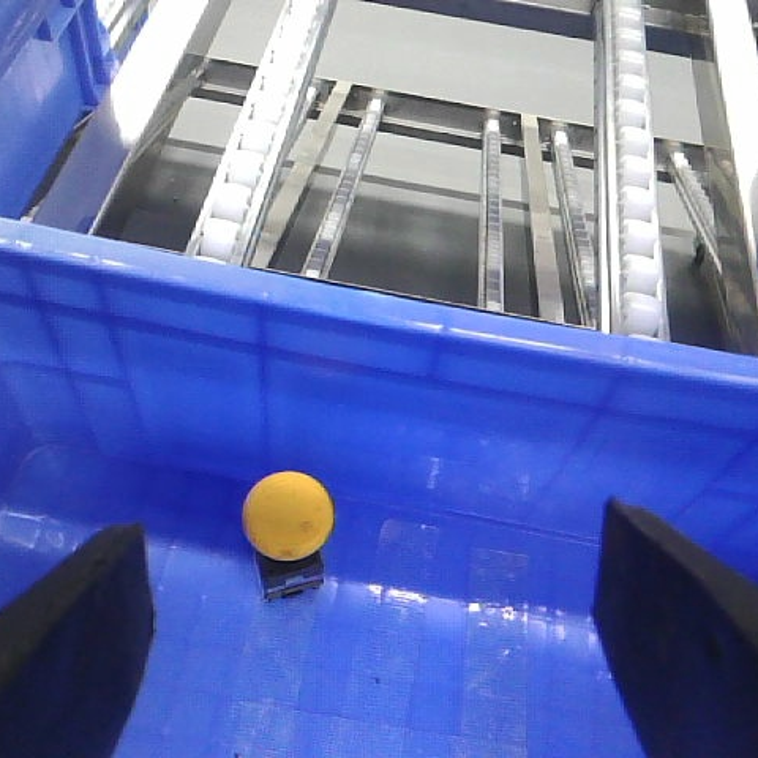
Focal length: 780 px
**Please report the distance between the fingertips and the blue crate near (63, 386).**
28.9 centimetres.

**Please report the distance between the fingertips and the yellow button.**
22.0 centimetres.

